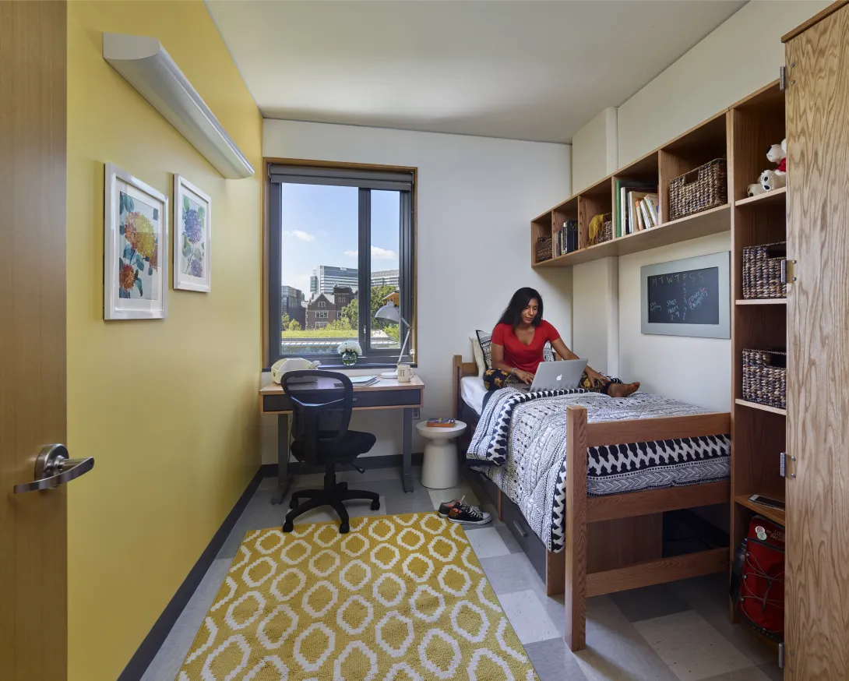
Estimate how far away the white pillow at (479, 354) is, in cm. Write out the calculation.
Opposite edges: (473, 336), (482, 377)
Physical span ≈ 35.0 cm
Apparent span = √((482 - 473)² + (377 - 336)²) = 42 px
Focal length ≈ 390 px
Distance from the camera = focal length × physical span / apparent span = 390 × 35.0 / 42 = 325.0 cm
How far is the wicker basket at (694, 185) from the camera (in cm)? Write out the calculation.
Opposite edges: (668, 197), (727, 179)
Physical span ≈ 27.9 cm
Apparent span = √((727 - 668)² + (197 - 179)²) = 62 px
Distance from the camera = focal length × physical span / apparent span = 390 × 27.9 / 62 = 175.5 cm
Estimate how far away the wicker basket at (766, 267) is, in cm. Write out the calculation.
Opposite edges: (763, 244), (763, 299)
Physical span ≈ 20.9 cm
Apparent span = 299 - 244 = 55 px
Distance from the camera = focal length × physical span / apparent span = 390 × 20.9 / 55 = 148.2 cm
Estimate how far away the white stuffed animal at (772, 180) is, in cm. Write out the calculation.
Opposite edges: (758, 180), (786, 180)
Physical span ≈ 10.3 cm
Apparent span = 786 - 758 = 28 px
Distance from the camera = focal length × physical span / apparent span = 390 × 10.3 / 28 = 143.5 cm
